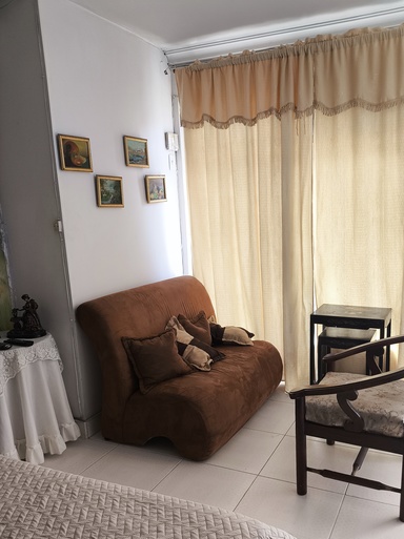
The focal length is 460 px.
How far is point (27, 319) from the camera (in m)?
2.65
